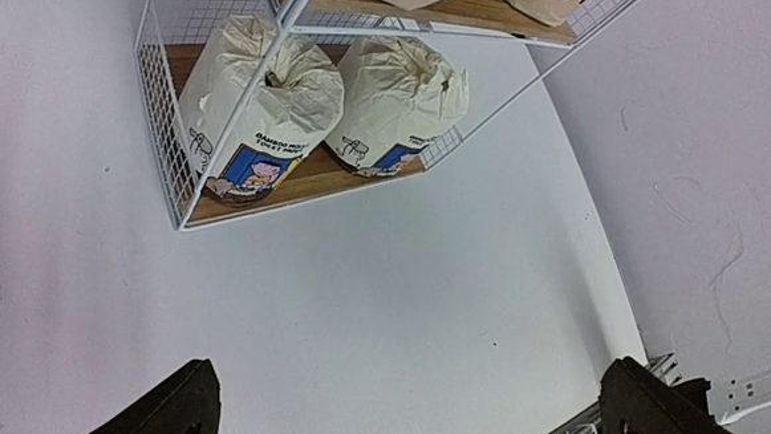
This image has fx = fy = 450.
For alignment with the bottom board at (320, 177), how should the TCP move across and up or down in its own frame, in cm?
9.1 cm left; 11.7 cm down.
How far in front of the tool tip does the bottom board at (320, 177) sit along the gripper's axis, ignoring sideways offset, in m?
0.330 m.
